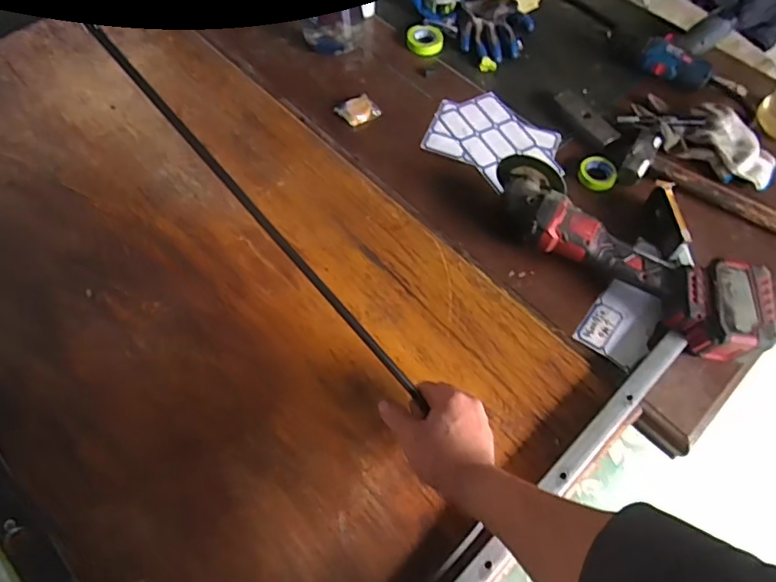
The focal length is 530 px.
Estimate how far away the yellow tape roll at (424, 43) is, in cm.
98.9
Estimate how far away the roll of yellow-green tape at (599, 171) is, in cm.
83.5
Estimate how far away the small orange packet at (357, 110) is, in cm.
89.1
